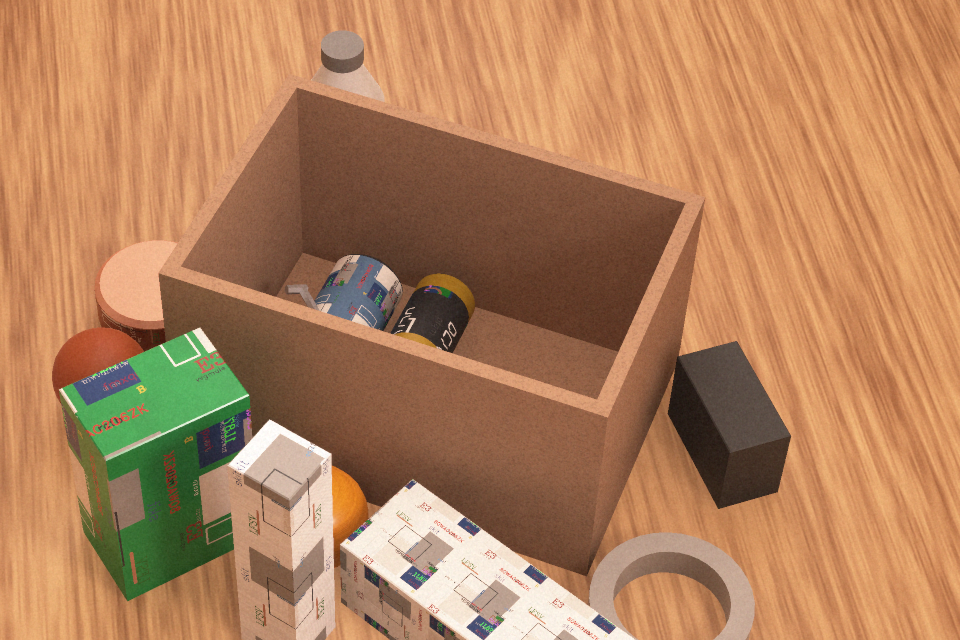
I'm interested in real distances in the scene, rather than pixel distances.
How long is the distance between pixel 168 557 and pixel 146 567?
16 mm

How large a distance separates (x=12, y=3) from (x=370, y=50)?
29.9 cm

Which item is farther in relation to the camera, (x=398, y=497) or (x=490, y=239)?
(x=490, y=239)

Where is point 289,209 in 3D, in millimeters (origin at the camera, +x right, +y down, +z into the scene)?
(-136, -79, 1547)

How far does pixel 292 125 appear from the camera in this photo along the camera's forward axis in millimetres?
1497

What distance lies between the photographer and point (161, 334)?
152.3 cm

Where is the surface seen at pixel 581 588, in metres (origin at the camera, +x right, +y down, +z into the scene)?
(0.067, 0.177, 1.426)

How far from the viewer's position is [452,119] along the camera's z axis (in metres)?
1.710

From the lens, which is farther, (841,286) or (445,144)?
(841,286)

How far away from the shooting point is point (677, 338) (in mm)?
1513

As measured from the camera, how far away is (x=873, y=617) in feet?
4.658

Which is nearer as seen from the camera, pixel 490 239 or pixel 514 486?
pixel 514 486

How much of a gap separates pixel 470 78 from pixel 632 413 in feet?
1.429

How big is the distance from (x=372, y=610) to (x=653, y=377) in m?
0.246

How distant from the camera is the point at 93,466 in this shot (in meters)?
1.328

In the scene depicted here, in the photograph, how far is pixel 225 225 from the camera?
142.8 centimetres

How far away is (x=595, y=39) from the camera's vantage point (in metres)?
1.778
